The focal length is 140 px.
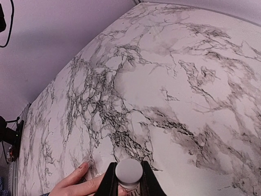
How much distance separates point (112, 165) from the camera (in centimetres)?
8.3

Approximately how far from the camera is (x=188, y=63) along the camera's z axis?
0.648 feet

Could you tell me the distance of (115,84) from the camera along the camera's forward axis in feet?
0.88

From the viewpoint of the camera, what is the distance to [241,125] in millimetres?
113

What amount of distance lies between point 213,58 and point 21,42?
649 millimetres

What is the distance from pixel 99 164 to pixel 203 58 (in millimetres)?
220

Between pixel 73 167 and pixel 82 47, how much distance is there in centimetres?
49.9

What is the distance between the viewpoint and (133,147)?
0.572 ft

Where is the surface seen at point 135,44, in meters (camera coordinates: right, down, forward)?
(0.020, -0.122, 0.311)

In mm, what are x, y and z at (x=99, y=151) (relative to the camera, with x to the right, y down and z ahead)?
(-41, 82, 200)

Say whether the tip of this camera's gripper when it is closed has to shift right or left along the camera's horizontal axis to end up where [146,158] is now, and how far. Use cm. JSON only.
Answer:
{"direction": "right", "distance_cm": 2.3}

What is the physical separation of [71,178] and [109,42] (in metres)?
0.36

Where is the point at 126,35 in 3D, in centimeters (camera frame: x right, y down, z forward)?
(0.0, -16.7, 36.0)

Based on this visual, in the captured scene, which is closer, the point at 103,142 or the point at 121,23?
the point at 103,142

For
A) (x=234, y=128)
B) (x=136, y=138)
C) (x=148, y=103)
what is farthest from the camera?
(x=148, y=103)

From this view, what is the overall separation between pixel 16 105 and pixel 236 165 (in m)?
0.84

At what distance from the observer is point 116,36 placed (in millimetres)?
400

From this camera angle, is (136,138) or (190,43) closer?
(136,138)

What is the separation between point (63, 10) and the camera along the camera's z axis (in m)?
0.45

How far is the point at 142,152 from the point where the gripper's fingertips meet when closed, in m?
0.07

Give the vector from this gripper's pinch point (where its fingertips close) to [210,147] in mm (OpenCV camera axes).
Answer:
(86, 0, 29)

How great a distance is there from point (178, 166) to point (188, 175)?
0.052 feet

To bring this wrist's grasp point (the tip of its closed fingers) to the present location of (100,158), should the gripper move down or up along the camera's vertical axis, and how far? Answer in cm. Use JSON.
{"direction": "down", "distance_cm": 3.9}

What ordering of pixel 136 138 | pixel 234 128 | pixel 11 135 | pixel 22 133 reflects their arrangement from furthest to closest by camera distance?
1. pixel 22 133
2. pixel 11 135
3. pixel 136 138
4. pixel 234 128

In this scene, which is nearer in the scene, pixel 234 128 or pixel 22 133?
pixel 234 128

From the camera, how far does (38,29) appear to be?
0.45 meters

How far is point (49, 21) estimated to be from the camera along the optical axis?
1.478 feet
